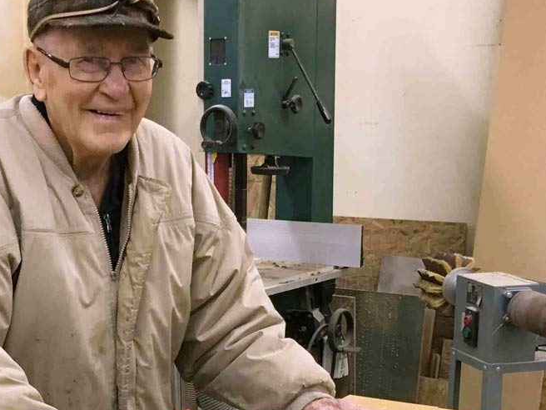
**Question:** Depth reading at the eyeglasses at x=106, y=66? Use a full sentence.
**Answer:** From the viewpoint of this photo, the eyeglasses at x=106, y=66 is 6.4 feet away.

**Question:** The eyeglasses at x=106, y=66 — real length? Use a full sentence.
**Answer:** The maximum extent of the eyeglasses at x=106, y=66 is roughly 0.6 feet.

